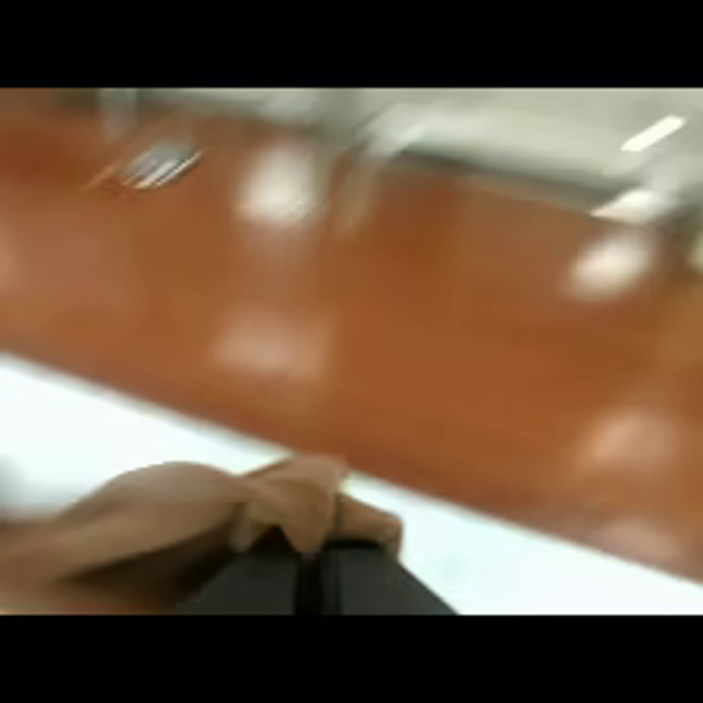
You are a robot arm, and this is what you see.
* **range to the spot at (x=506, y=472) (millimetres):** 910
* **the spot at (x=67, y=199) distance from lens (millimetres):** 1269
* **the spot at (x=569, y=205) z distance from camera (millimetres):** 1248
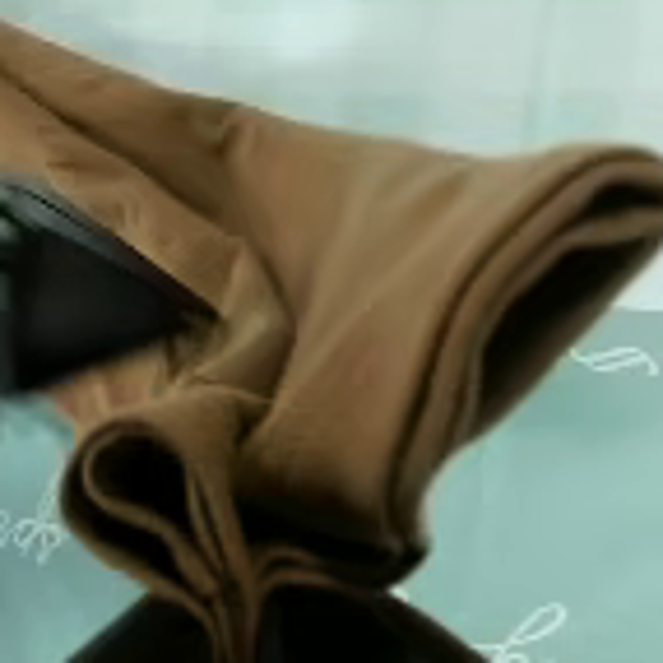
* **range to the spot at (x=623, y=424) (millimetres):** 400
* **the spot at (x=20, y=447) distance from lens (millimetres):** 533
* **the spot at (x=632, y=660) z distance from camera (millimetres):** 391
